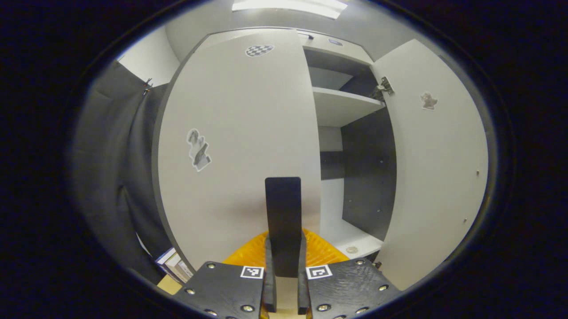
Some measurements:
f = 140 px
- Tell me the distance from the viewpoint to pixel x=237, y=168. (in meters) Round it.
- It's about 0.16 meters away.
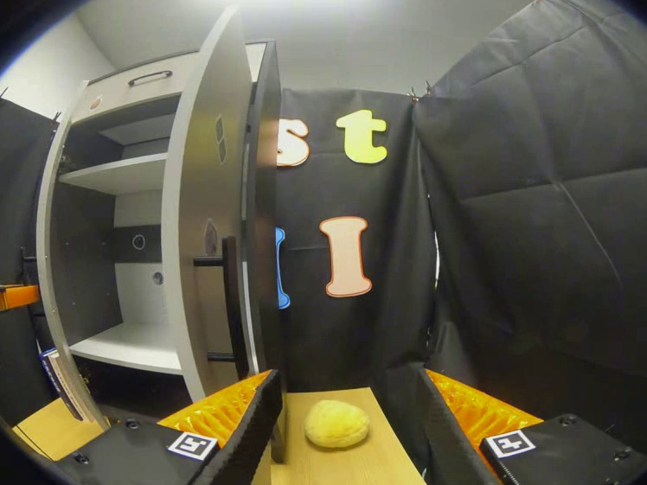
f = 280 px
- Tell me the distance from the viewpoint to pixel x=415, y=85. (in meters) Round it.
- It's about 1.10 meters away.
